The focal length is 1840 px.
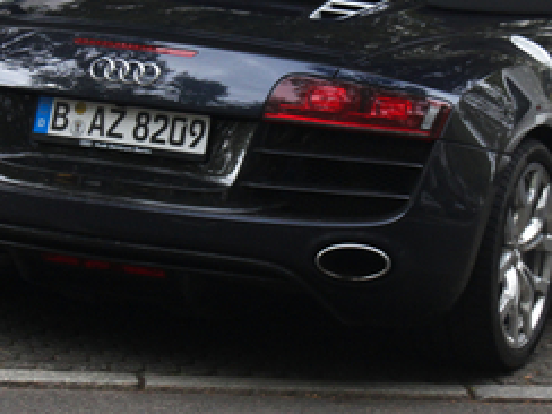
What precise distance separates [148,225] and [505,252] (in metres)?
1.00

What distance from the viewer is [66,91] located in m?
4.96

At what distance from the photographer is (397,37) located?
16.7 ft

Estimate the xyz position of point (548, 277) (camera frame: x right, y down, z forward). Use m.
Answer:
(0.80, 0.21, 5.43)

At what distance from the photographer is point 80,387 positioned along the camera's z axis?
16.2 ft

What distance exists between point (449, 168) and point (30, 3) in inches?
58.2

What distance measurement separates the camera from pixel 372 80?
477 cm

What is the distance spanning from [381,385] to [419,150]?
75 cm

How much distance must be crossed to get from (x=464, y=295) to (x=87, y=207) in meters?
1.05

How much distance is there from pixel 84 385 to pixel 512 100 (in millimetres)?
1394

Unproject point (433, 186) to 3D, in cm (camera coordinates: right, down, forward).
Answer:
(41, -5, 476)

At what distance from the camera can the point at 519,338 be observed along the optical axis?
208 inches

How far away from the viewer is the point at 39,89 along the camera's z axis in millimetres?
5004

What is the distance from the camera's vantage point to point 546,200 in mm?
5331

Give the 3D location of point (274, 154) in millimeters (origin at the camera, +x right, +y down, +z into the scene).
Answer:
(-3, -136, 4805)

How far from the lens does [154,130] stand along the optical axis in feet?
16.1

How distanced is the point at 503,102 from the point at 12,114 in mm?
1346

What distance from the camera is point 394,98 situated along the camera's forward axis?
475 centimetres
